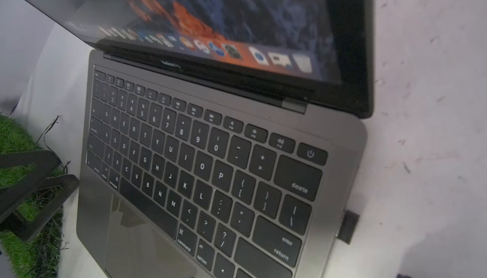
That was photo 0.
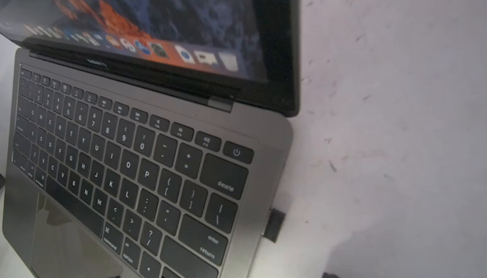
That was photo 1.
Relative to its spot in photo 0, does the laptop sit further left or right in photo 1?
Left
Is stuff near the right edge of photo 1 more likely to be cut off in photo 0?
Yes
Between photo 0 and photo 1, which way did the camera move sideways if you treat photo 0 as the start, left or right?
Right
